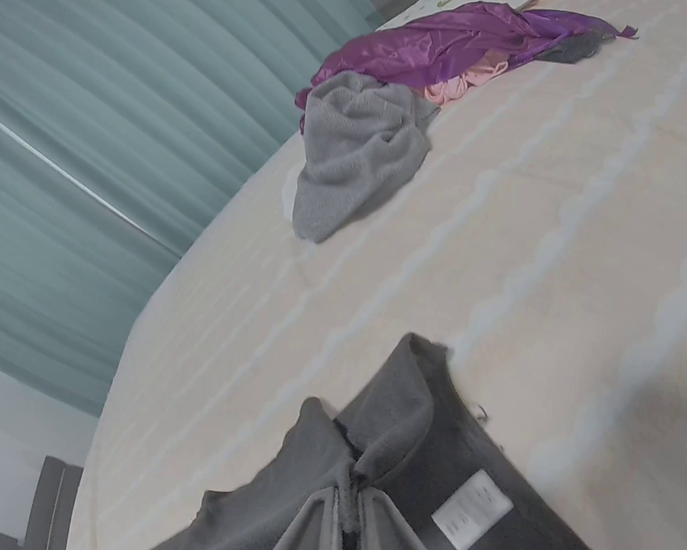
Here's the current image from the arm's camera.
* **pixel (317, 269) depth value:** 31.0cm.
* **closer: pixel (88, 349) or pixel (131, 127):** Pixel (131, 127).
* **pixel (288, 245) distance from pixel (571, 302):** 33.4cm.
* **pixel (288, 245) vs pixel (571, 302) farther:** Pixel (288, 245).
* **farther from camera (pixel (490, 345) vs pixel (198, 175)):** Pixel (198, 175).
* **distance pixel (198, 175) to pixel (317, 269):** 138.1cm.
